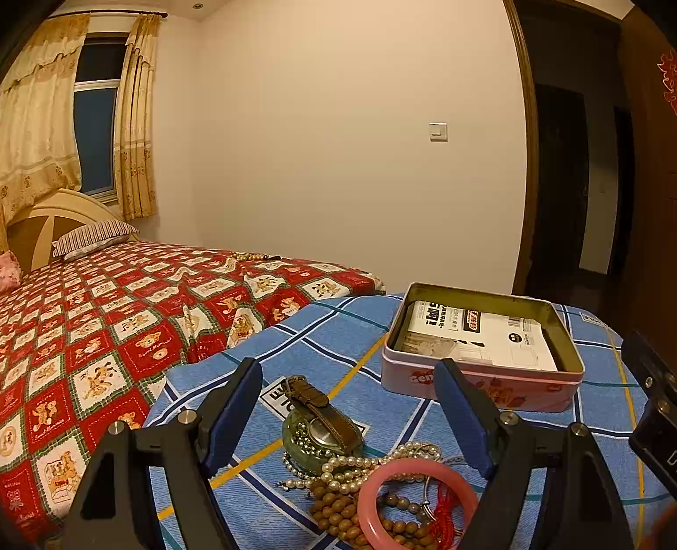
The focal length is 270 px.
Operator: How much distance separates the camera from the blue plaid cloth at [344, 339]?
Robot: I'd say 308 mm.
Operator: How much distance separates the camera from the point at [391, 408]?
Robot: I'd say 214 mm.
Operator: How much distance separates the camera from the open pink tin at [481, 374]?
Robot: I'd say 193 mm.
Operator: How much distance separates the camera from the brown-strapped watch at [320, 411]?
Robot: I'd say 174 mm.
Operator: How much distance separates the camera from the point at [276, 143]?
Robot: I'd say 1559 mm.
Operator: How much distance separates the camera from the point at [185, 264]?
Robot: I'd say 692 mm.
